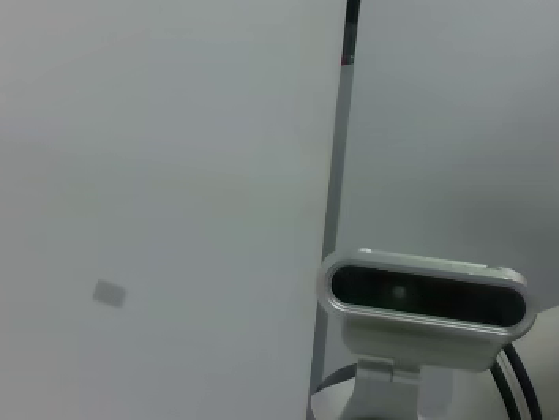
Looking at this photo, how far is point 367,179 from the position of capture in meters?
1.48

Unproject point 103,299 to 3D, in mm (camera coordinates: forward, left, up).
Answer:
(918, 169, -86)

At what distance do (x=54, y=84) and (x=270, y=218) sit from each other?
0.811ft

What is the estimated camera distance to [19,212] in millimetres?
916

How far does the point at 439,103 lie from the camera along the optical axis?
1491mm

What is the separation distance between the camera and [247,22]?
94.4cm

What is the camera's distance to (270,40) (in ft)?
3.10

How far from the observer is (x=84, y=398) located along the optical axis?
91.1cm

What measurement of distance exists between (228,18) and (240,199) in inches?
7.08

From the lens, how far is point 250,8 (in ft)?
3.10

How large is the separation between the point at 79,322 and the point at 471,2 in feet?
2.88

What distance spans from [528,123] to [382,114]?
220 millimetres

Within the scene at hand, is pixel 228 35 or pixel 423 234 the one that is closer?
pixel 228 35

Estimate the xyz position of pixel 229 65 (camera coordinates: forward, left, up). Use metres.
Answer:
(0.940, 0.049, 0.142)

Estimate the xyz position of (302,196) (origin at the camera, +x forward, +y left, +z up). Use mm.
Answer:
(938, -22, 13)

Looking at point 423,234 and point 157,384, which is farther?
point 423,234

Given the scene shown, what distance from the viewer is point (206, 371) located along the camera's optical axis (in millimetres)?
921

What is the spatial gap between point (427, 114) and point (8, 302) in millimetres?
791

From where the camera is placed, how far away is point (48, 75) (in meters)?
0.93

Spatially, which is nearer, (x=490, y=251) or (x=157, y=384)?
(x=157, y=384)

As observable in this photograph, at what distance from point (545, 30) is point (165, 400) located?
0.91 m
